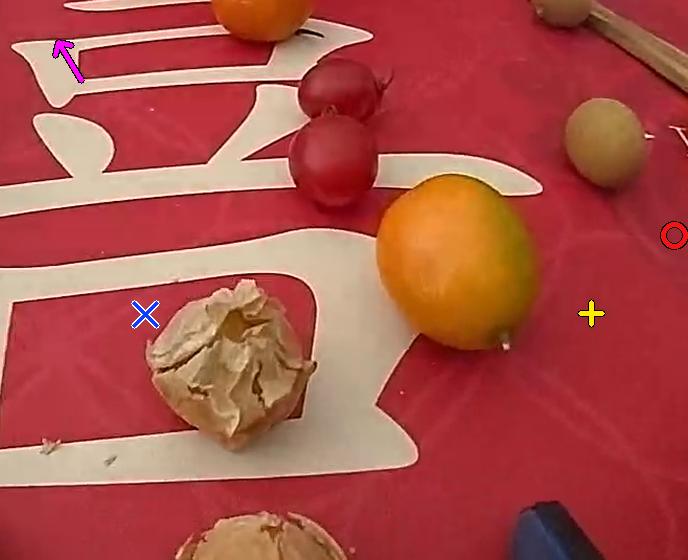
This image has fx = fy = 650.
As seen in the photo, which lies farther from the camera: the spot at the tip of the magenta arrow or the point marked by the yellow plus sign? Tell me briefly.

the spot at the tip of the magenta arrow

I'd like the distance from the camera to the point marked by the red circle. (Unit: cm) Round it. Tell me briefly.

Close to 18 cm.

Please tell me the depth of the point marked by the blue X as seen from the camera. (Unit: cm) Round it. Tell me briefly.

Estimated at 14 cm.

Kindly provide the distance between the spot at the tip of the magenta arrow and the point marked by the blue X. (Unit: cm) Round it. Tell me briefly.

Approximately 14 cm.

